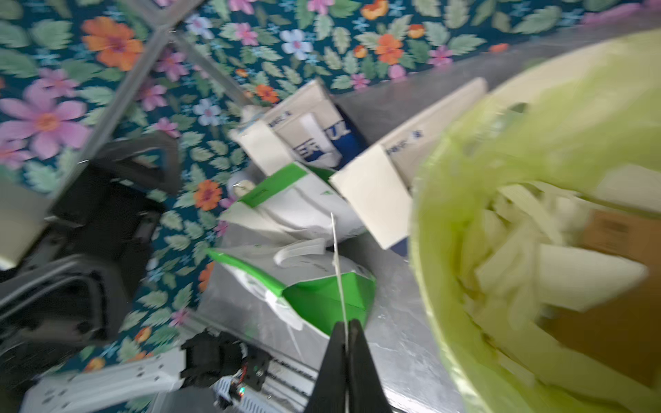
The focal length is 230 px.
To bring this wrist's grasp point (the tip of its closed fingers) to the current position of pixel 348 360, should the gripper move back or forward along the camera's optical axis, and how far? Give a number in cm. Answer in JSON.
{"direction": "back", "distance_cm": 2.3}

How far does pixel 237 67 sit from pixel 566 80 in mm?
890

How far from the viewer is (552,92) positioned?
0.653ft

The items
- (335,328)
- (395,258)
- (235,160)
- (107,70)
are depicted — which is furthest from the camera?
(235,160)

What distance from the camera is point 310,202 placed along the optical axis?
39.0 centimetres

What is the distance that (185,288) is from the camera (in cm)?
76.5

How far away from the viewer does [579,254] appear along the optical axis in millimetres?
241

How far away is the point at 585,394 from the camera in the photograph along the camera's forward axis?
0.720 ft

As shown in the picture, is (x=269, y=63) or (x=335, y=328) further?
(x=269, y=63)

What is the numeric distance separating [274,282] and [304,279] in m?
0.039

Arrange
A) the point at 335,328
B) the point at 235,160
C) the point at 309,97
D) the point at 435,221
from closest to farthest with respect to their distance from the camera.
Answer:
the point at 335,328, the point at 435,221, the point at 309,97, the point at 235,160

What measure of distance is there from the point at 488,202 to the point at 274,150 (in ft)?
1.254

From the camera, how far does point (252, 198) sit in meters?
0.387

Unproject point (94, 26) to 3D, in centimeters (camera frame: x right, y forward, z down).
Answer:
(-61.7, 57.5, -40.5)

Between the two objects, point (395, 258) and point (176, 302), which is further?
point (176, 302)

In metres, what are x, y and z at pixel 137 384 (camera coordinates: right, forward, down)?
(-0.356, 0.404, 0.300)

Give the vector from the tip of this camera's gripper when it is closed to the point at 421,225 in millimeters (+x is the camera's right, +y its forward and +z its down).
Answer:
(66, 98, -31)

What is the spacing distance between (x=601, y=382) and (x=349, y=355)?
30.3 cm

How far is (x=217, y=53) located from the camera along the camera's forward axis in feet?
2.509

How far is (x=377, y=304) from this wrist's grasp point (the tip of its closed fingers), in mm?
408

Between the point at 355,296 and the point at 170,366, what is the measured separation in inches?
14.74

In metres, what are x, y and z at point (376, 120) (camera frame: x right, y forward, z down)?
(0.101, 0.668, -0.216)

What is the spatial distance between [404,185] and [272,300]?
0.233 metres

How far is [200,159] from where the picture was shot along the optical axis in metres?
0.794

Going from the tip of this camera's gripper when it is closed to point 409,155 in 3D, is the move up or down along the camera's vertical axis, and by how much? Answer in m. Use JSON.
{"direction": "up", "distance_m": 0.100}

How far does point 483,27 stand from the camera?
51.5cm

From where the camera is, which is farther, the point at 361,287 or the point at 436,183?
the point at 361,287
